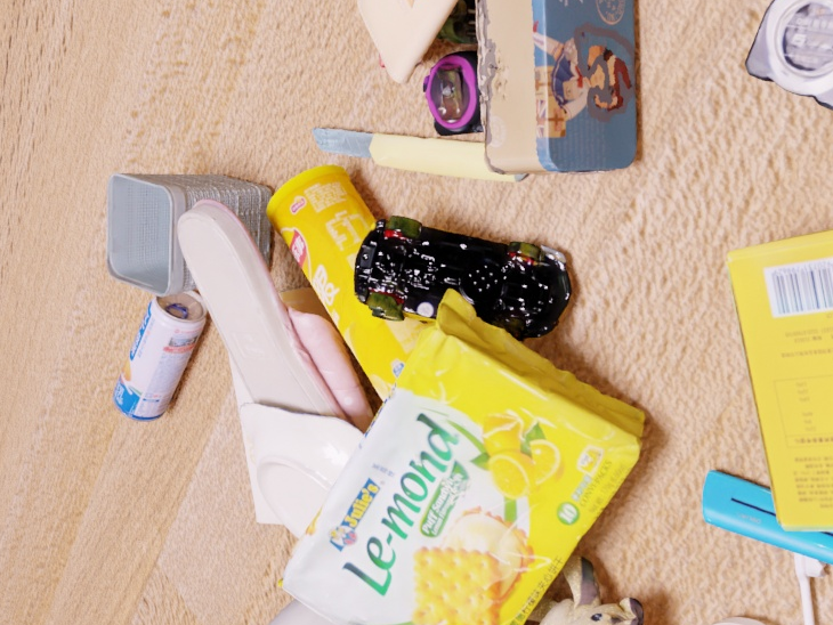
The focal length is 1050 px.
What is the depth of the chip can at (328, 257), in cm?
78.2
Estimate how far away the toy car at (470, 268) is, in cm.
72.0
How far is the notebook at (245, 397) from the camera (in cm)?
90.5
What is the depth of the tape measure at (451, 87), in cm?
72.1
